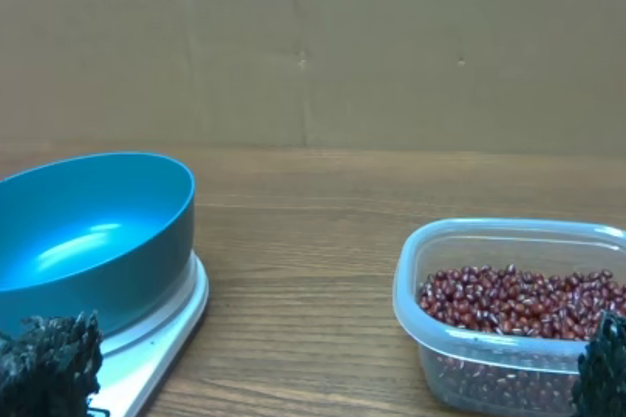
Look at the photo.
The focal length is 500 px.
Which direction and how far sideways to align the fingertips with the blue bowl at x=64, y=244? Reply in plain English. -> The arm's lateral step to align the jaws with the blue bowl at x=64, y=244 is 8.6 inches left.
Robot, how far forward along the gripper's axis is the white scale at x=142, y=348 from your fingertips? Reply in plain English. -> To be level with the white scale at x=142, y=348, the gripper must still advance 6.5 inches.
How much reach is still needed along the approach axis to get level with the blue bowl at x=64, y=244? Reply in plain English. -> For the fingertips to be even with the blue bowl at x=64, y=244, the arm must advance 9.8 inches.
Determine whether the white scale at x=142, y=348 is positioned to the right of the gripper in the frame. Return a boolean. -> false
